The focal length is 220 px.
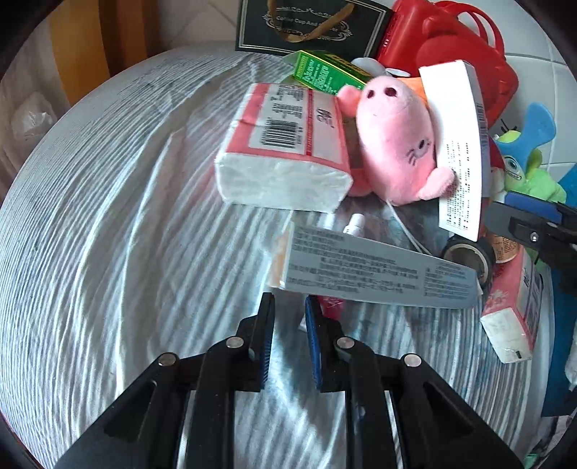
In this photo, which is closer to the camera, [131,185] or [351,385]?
[351,385]

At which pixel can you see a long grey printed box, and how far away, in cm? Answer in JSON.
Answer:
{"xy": [375, 268], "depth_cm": 9.8}

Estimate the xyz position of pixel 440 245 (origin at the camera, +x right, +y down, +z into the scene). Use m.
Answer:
(0.151, 0.001, 0.181)

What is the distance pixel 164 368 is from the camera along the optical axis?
60mm

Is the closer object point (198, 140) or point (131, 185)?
point (131, 185)

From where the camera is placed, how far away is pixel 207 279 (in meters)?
0.135

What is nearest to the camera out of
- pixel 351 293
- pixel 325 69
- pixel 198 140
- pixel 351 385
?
pixel 351 385

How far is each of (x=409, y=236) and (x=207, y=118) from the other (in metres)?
0.232

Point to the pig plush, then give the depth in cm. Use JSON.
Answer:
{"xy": [393, 144], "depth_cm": 11.8}

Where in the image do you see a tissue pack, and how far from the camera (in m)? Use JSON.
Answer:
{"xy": [285, 148], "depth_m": 0.125}

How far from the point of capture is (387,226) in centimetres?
17.5

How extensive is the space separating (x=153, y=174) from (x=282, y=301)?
15.1 centimetres

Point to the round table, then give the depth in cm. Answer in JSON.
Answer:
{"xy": [108, 216], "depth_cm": 13.8}

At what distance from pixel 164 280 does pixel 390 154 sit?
170mm

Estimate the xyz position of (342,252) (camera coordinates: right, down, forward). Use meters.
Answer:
(0.024, 0.004, 0.096)

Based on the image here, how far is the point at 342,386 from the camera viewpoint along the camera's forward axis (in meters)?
0.064

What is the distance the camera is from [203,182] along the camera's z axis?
0.165 metres

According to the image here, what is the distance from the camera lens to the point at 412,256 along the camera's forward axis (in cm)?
10.5

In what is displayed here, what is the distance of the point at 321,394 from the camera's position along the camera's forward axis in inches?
4.52

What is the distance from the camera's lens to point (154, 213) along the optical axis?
0.146 metres

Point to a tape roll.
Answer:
[468,256]

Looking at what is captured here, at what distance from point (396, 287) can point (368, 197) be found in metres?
0.107
